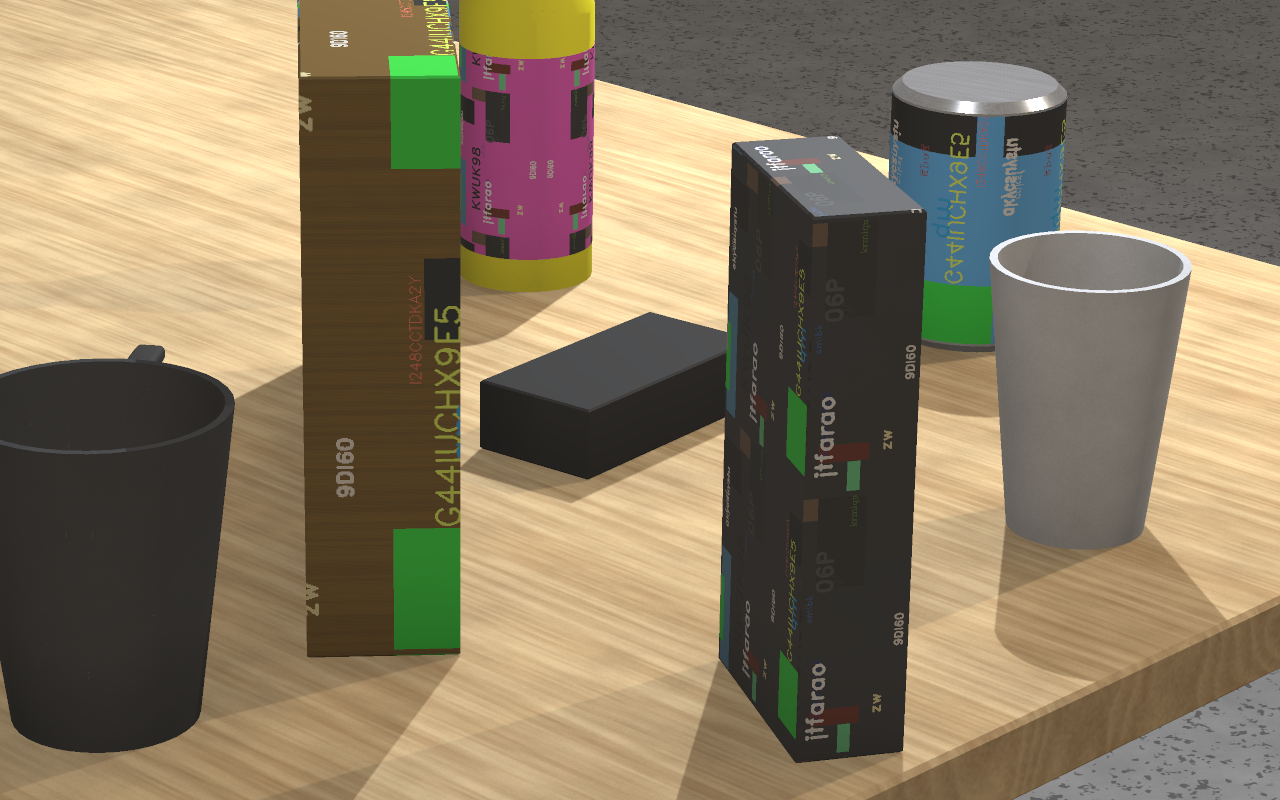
**Question:** How far apart are the cup seen at (1083, 379) and the spot at pixel (904, 534) in real space, point to point?
**Answer:** They're about 19 cm apart.

**Question:** Order the box seen at (820, 443) and the cup seen at (1083, 379) by distance to the camera: which is closest?
**Answer:** The box is closest.

**Question:** Is the spot at pixel (201, 6) or the spot at pixel (190, 551) the nearer one?
**Answer:** The spot at pixel (190, 551) sits closer.

**Question:** Does the camera see the spot at pixel (734, 417) from a shorter distance than the spot at pixel (1094, 145)? (Y/N)
**Answer:** Y

